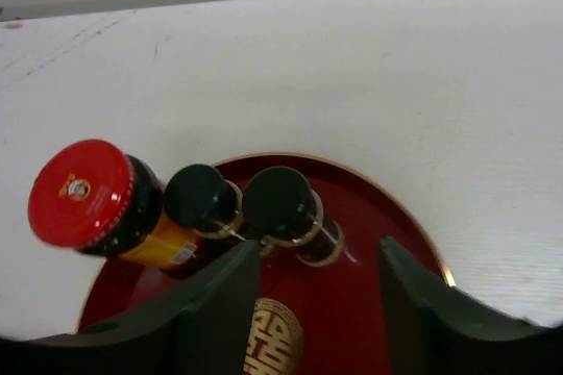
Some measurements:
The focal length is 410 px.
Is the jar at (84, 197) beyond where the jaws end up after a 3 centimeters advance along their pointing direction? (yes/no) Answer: Yes
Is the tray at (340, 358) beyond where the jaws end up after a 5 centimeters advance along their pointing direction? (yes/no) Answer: No
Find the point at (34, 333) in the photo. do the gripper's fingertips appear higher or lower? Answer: The gripper's fingertips are higher in the photo.
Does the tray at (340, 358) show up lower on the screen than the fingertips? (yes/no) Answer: Yes.
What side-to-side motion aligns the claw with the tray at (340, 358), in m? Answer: Roughly 0.012 meters to the right.
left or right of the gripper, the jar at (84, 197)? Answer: That's left.
